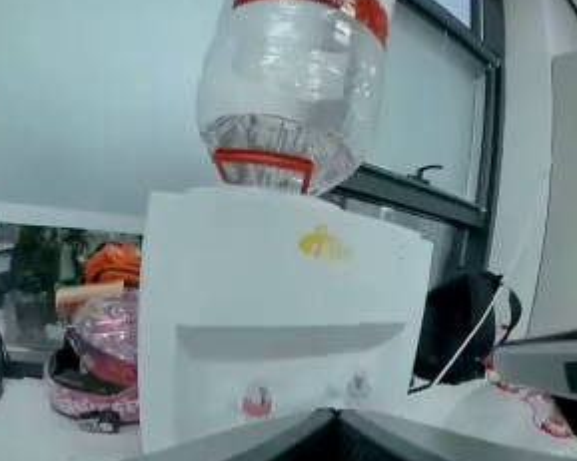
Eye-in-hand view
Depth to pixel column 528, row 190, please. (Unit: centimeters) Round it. The z-distance from the camera to pixel column 528, row 190 is 106 cm.
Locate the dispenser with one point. column 286, row 346
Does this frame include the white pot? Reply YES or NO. NO
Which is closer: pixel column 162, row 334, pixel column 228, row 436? Between pixel column 162, row 334 and pixel column 228, row 436, the one that comes first in depth is pixel column 228, row 436.
